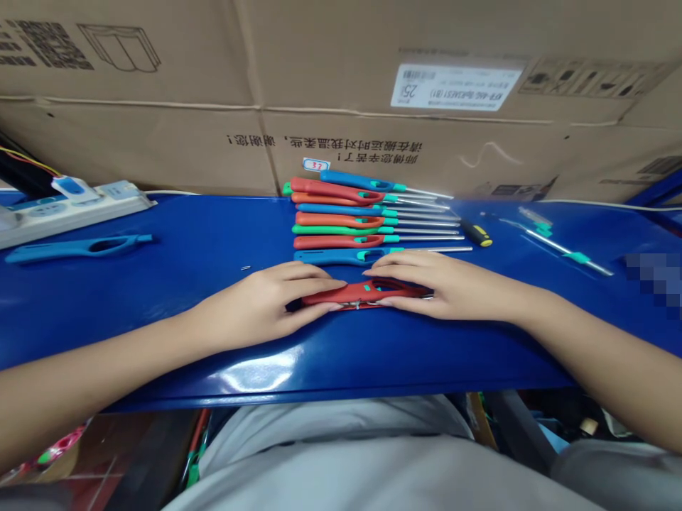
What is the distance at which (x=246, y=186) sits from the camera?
16.24 inches

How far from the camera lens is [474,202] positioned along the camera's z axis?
1.462 feet

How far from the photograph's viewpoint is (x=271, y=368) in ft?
0.805

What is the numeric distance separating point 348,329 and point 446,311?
4.17 inches

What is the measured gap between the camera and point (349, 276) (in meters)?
0.285

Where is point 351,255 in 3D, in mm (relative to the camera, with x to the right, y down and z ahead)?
(14, 0, 309)

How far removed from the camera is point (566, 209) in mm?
481

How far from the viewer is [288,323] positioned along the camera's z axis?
8.15 inches

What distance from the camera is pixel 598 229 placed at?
0.521 meters

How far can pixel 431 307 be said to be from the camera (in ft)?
0.749

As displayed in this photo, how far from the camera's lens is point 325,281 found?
223 mm

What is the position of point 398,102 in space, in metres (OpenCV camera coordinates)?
(0.072, -0.255, 0.286)

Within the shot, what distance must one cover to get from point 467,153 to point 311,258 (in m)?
0.330

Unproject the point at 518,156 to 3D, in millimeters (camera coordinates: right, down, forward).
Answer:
(290, -213, 368)
